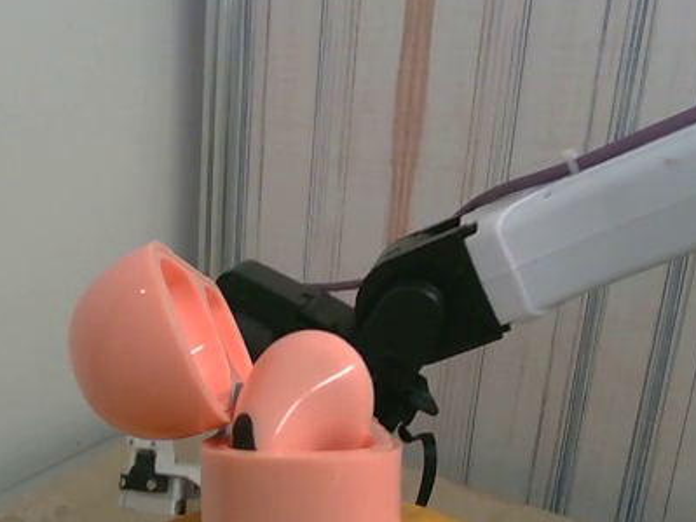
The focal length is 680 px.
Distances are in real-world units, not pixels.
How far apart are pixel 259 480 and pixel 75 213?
78.2cm

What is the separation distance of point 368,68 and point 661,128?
514 millimetres

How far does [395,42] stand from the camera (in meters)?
0.79

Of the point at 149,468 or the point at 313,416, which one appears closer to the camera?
the point at 313,416

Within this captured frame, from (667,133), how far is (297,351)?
0.31 m

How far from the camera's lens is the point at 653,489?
732 millimetres

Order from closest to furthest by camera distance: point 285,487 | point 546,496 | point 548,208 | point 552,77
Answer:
point 285,487, point 548,208, point 552,77, point 546,496

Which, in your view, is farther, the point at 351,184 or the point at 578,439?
the point at 351,184

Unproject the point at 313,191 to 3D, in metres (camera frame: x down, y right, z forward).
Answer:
(-0.087, -0.045, 0.861)

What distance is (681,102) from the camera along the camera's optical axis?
2.234ft

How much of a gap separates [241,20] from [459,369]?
0.51m

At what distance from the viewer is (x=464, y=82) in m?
0.77

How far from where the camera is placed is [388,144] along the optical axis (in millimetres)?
812

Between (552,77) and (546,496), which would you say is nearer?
(552,77)

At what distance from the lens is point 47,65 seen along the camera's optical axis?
0.71 metres

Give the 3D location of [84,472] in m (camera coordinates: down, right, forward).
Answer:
(0.226, -0.281, 0.696)

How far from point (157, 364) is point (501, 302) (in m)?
0.28

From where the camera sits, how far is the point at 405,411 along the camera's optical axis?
0.37 m

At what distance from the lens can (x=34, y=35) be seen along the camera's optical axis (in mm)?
686

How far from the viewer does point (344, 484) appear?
62 millimetres

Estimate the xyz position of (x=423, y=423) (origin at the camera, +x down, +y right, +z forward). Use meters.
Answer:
(0.200, 0.091, 0.838)

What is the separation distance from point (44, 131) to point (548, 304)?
59.2cm

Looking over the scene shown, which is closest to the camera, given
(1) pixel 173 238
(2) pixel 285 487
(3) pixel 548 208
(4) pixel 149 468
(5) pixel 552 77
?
(2) pixel 285 487
